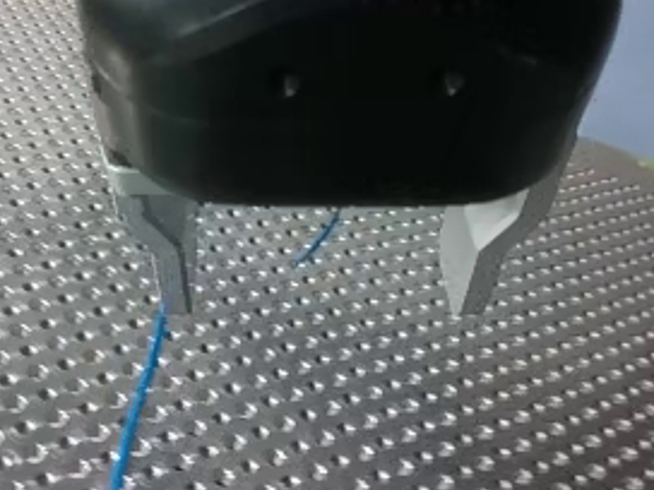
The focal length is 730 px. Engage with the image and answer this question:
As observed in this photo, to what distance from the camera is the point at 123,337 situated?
14.70 inches

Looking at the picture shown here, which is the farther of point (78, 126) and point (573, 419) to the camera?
point (78, 126)

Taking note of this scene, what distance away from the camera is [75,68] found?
1.850ft

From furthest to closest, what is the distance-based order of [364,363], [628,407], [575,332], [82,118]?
[82,118] > [575,332] > [628,407] > [364,363]

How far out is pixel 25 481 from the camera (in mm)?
299

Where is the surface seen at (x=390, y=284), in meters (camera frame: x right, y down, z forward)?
(0.040, 0.025, 0.466)

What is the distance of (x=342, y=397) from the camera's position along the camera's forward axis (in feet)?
1.257

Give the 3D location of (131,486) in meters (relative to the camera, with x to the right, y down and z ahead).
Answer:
(-0.085, 0.105, 0.312)

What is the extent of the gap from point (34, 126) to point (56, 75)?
0.074 metres

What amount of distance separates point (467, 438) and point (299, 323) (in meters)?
0.109

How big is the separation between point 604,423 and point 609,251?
0.181 m

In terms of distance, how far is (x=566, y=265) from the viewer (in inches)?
21.06

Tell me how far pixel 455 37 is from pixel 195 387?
310mm

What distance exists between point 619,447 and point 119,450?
10.48 inches

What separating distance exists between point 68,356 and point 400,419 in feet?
0.566

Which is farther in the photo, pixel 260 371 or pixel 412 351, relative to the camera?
pixel 412 351

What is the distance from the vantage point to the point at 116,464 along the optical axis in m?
0.306

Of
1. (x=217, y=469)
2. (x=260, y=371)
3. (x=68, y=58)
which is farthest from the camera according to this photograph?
(x=68, y=58)

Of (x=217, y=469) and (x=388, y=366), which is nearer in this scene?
(x=217, y=469)

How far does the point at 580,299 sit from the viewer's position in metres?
0.508

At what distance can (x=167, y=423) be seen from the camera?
341 millimetres

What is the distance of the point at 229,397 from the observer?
0.363 m

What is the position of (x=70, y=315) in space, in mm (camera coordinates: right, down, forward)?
(-135, 38, 377)
